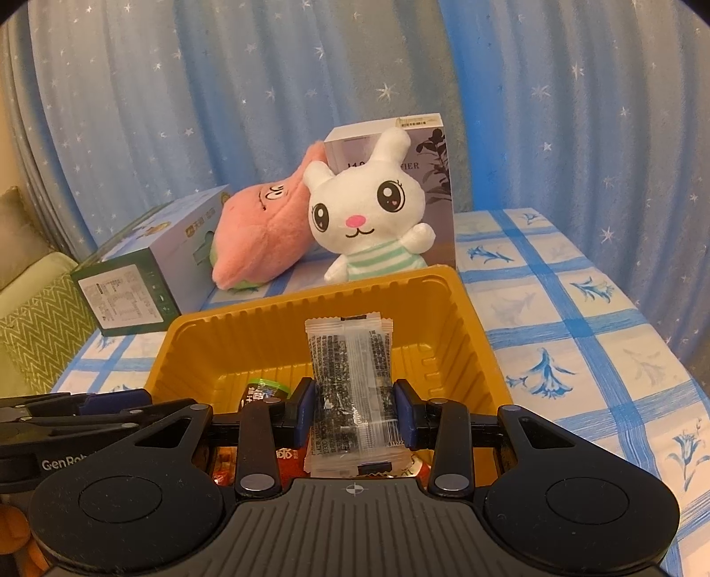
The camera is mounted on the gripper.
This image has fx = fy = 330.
Question: Distance of the tray seen at x=466, y=320 from the lens (mm)? Answer in JSON.
Answer: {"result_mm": 227}

Question: Distance of the spot at pixel x=517, y=212 from the lens (mm)? Answer in JSON.
Answer: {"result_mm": 513}

Question: Distance of the spot at pixel x=493, y=373 from the lens (mm)? Answer in JSON.
Answer: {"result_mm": 190}

Question: Distance of the spot at pixel x=577, y=342 from the lens (mm)? Answer in JSON.
Answer: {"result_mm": 268}

Question: Distance of the spot at pixel x=246, y=335 from the lens (mm)? Answer in JSON.
Answer: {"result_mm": 297}

Question: Distance of the spot at pixel x=315, y=423 from the lens (mm)? Answer in JSON.
Answer: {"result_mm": 128}

Question: Please tell me the depth of the spot at pixel x=501, y=181 as seen from the camera. (in mm) Answer in JSON.
Answer: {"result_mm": 532}

Question: From this vantage point, how far off is the spot at pixel x=513, y=314 (mm)? Answer in JSON.
Answer: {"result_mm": 319}

